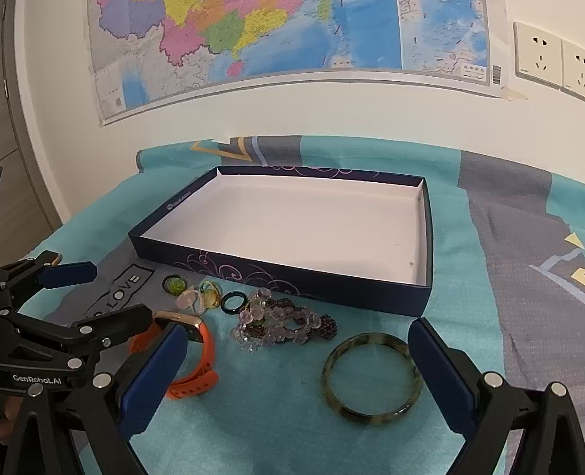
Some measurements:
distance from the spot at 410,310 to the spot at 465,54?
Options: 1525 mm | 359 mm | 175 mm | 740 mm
359 mm
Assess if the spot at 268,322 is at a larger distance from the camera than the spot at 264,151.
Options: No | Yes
No
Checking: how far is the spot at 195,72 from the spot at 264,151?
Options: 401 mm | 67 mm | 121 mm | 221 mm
221 mm
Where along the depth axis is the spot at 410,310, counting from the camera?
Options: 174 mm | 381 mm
174 mm
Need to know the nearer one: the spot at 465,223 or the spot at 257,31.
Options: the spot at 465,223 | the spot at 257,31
the spot at 465,223
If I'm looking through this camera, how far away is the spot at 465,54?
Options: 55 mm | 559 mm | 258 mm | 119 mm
258 mm
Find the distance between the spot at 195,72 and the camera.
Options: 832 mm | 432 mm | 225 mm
432 mm
